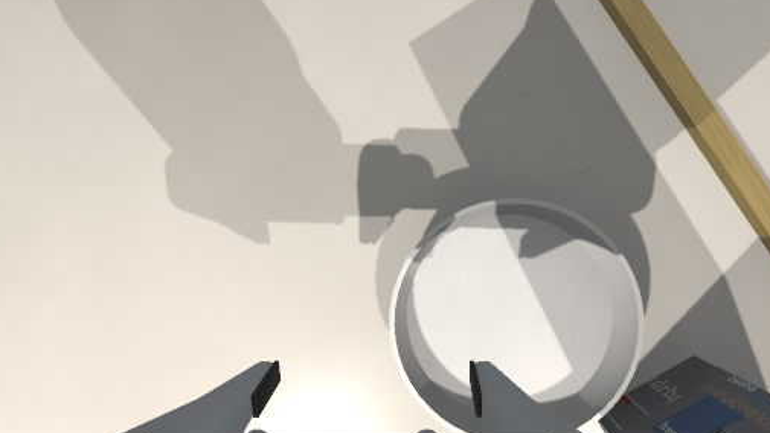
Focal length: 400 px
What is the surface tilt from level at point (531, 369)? About 0°.
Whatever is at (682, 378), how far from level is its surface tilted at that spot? About 90°.
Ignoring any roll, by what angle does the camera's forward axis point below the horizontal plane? About 82°.
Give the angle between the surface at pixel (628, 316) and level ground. About 78°.
